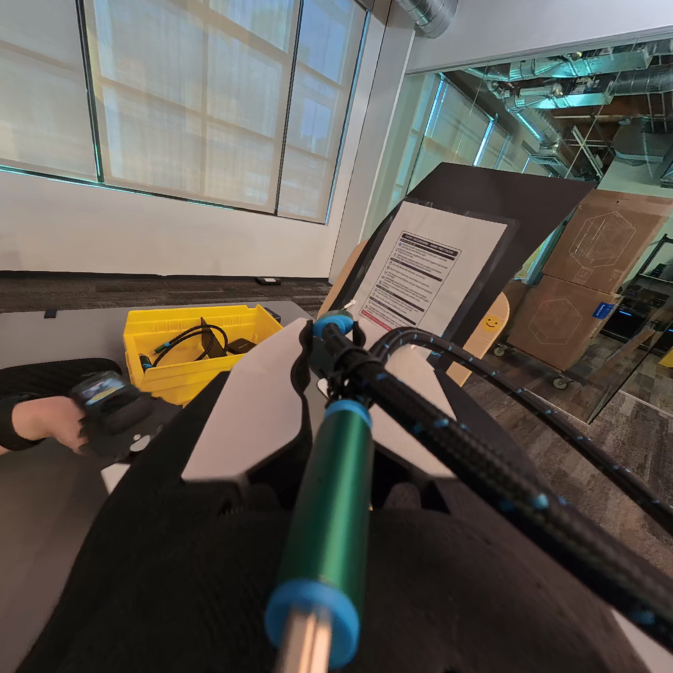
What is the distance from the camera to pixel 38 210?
6.784 feet

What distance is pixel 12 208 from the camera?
1.988 m

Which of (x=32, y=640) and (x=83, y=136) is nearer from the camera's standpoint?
(x=32, y=640)

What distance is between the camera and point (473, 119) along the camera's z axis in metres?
4.386

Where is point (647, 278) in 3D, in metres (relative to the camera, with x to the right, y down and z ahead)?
(5.283, -0.990, 4.790)

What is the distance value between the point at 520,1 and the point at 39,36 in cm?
335.2

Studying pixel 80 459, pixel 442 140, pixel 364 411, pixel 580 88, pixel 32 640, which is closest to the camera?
pixel 364 411

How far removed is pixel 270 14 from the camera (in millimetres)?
2388

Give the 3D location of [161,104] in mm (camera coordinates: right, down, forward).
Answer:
(-1394, -1845, 2243)

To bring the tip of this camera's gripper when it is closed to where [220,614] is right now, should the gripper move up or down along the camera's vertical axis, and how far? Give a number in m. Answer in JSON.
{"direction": "down", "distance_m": 0.047}

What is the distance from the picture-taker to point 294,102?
2813mm

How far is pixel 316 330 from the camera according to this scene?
0.404 ft

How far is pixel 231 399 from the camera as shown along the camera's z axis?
8.3 centimetres

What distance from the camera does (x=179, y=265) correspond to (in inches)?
110.60

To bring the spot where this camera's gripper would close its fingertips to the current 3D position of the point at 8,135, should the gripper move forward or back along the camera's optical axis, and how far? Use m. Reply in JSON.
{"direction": "forward", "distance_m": 1.723}

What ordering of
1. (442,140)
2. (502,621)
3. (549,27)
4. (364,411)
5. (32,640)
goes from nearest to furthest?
(502,621) < (364,411) < (32,640) < (549,27) < (442,140)

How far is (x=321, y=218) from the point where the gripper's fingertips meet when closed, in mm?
3793

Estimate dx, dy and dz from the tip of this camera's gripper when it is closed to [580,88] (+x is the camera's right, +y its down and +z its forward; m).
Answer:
(2.656, -2.686, 2.925)

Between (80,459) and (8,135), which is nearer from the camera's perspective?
(80,459)

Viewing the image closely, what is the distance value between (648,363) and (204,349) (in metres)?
6.071

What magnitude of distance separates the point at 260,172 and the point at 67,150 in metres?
1.496

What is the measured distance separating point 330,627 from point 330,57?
3.957 metres

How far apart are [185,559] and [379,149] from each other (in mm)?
3788

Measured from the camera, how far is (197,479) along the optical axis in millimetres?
63

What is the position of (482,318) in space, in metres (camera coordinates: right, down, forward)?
(0.216, -0.027, 0.417)

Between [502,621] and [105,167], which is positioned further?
[105,167]

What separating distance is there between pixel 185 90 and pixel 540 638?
3.287m
